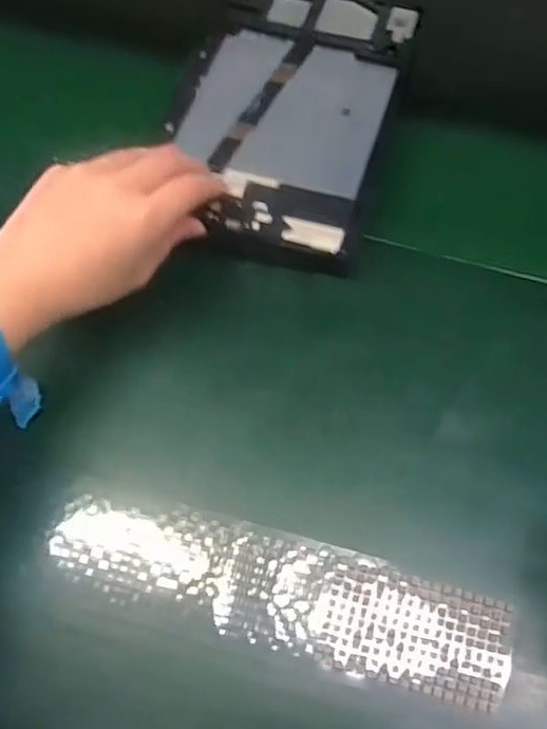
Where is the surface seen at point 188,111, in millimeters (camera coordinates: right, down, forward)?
(-58, -174, 488)

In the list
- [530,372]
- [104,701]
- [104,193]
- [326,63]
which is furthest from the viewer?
[326,63]

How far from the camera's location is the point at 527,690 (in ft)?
1.035

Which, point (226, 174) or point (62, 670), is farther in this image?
point (226, 174)

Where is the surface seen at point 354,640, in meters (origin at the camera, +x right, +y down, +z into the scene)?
(0.044, 0.150, 0.333)

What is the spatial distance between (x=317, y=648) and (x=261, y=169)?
12.19 inches

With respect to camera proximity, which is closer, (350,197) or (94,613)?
(94,613)

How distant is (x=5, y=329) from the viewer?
0.355 meters

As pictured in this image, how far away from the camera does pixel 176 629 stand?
341 millimetres

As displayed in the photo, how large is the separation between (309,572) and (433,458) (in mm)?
106

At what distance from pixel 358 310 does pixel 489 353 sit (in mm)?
91

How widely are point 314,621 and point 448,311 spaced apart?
224mm

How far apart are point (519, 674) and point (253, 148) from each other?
373mm

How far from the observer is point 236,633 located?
33.7cm

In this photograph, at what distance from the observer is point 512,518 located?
36.7 cm

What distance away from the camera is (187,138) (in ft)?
1.539

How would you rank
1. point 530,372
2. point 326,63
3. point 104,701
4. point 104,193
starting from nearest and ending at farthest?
1. point 104,701
2. point 104,193
3. point 530,372
4. point 326,63

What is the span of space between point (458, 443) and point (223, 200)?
217mm

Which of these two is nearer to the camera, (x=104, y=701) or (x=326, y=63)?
(x=104, y=701)

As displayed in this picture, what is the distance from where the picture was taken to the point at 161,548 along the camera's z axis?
36.3 centimetres

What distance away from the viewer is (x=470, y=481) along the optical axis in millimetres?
381

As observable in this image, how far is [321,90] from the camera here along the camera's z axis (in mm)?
496

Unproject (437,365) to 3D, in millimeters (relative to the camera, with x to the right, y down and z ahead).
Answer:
(106, 1, 416)
